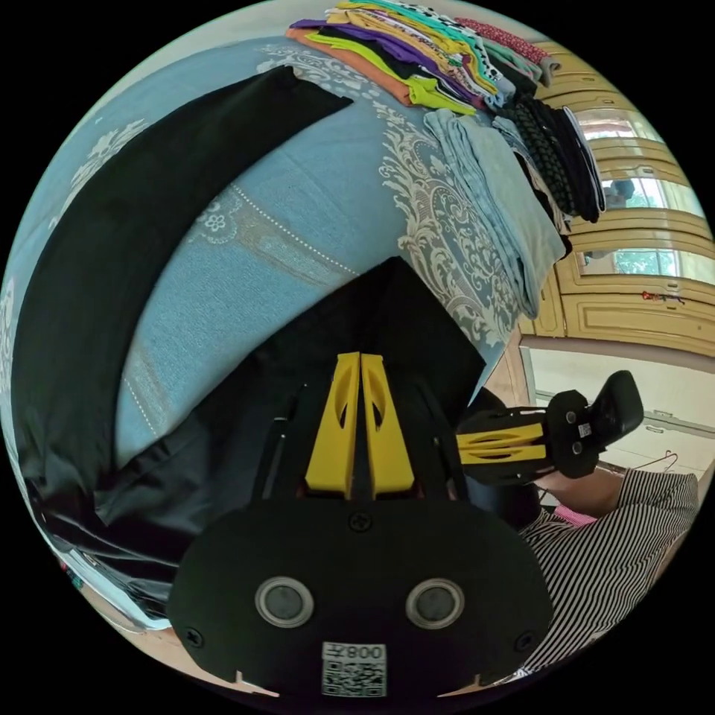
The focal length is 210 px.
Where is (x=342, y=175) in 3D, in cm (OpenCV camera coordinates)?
(-2.4, -26.1, 22.0)

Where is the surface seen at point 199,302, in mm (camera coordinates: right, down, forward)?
(-168, -64, 177)

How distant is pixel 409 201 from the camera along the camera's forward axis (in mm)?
267

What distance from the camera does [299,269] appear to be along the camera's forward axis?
0.712ft

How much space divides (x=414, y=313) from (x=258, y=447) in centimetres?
26.7

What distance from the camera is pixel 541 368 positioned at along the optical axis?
1.749m

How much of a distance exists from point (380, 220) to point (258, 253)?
170 millimetres

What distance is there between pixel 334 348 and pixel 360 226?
0.538 ft

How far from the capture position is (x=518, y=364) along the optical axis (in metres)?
1.894

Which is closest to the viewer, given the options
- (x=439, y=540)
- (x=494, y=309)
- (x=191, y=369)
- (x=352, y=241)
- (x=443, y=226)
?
(x=439, y=540)

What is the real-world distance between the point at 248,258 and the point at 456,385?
347 mm

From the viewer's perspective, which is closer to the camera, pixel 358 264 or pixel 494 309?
pixel 358 264

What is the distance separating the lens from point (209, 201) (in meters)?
0.157

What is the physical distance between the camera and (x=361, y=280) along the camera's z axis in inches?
9.75

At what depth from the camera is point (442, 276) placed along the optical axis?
306mm

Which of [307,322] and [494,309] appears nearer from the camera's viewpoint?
[307,322]

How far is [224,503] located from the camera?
192 mm

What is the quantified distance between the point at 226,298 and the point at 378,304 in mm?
181

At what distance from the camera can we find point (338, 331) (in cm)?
24.5

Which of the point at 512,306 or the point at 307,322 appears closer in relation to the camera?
the point at 307,322

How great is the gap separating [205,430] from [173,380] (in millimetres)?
66

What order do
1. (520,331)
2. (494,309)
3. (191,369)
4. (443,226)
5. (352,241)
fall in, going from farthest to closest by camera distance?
(520,331) > (494,309) > (443,226) > (352,241) > (191,369)

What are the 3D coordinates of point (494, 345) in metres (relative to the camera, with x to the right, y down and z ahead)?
(0.271, -0.037, 0.373)
